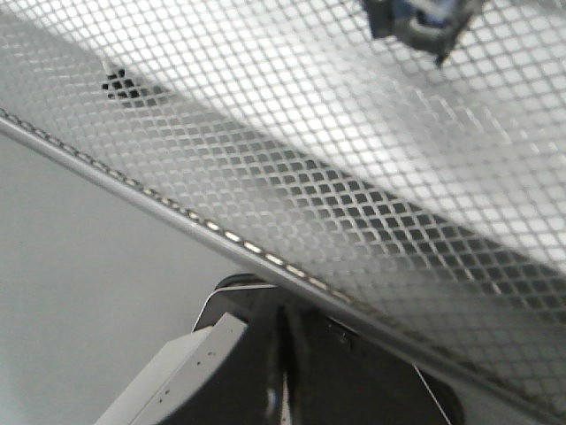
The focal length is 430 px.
Operator: What's the z-distance of point (494, 282) from the camera in cm? No need to be exact. Number only.
Robot: 16
Operator: How far is point (549, 279) from me, looking through this camera in cm? No need to be exact. Number only.
Robot: 16
Operator: Find the depth of point (501, 42). (Unit: cm) No need to be exact. Number only.
Robot: 18
Operator: Which is at a greater distance from the camera, point (470, 39) or point (72, 253)?
Robot: point (72, 253)
Operator: Depth reading at point (213, 396) in cm? No need to be exact. Number only.
Robot: 7
Operator: If you stretched a string from point (494, 282) straight to point (549, 279), how long would it be in cm? No need to be exact. Number only.
Robot: 2
